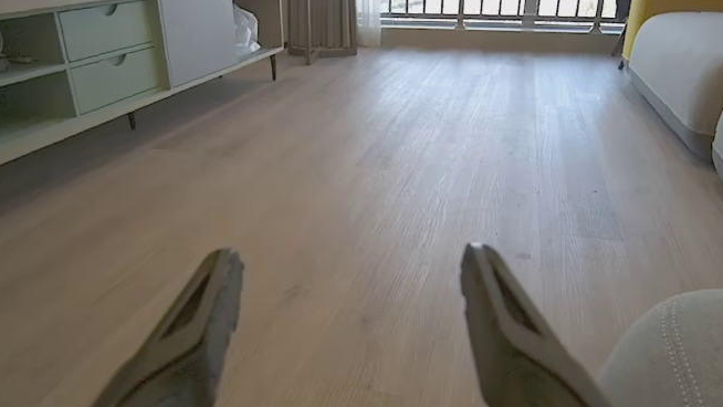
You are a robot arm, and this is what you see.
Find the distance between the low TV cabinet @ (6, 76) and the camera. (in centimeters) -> 126cm
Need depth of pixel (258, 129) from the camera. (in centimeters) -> 196cm
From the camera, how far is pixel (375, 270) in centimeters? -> 112cm
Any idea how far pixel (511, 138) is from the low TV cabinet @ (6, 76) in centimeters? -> 147cm
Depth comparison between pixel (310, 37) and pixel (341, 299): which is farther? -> pixel (310, 37)
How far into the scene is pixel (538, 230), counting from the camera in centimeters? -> 127cm
